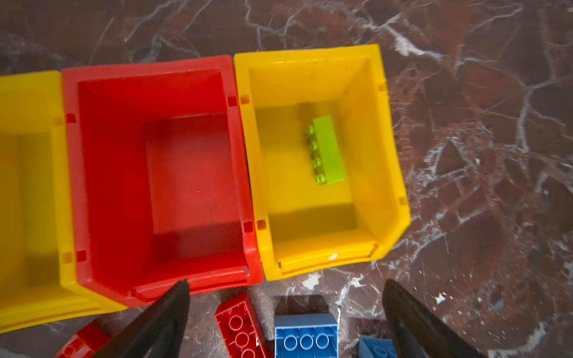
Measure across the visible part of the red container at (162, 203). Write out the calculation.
Physical size ≈ 12.0 cm
Edges: (72, 190), (247, 175)
Apparent size = √((247 − 72)² + (190 − 175)²) = 176 px
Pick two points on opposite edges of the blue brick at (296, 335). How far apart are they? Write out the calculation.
Physical size ≈ 6.5 cm
Edges: (275, 335), (337, 335)
Apparent size = 337 − 275 = 62 px
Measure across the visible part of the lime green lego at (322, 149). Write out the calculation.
Physical size ≈ 6.3 cm
Edges: (315, 118), (331, 183)
Apparent size = √((331 − 315)² + (183 − 118)²) = 67 px
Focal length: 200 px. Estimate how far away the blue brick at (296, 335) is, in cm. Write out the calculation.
Depth = focal length × physical size ÷ apparent size = 200 × 6.5 ÷ 62 = 21.0 cm
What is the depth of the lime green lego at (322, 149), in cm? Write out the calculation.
Depth = focal length × physical size ÷ apparent size = 200 × 6.3 ÷ 67 = 18.8 cm
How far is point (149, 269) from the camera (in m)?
0.194
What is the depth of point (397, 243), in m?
0.238
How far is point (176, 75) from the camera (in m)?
0.154
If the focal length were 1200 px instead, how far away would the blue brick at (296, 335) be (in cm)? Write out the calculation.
Depth = focal length × physical size ÷ apparent size = 1200 × 6.5 ÷ 62 = 125.8 cm
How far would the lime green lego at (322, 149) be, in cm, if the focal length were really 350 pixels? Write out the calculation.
Depth = focal length × physical size ÷ apparent size = 350 × 6.3 ÷ 67 = 32.9 cm
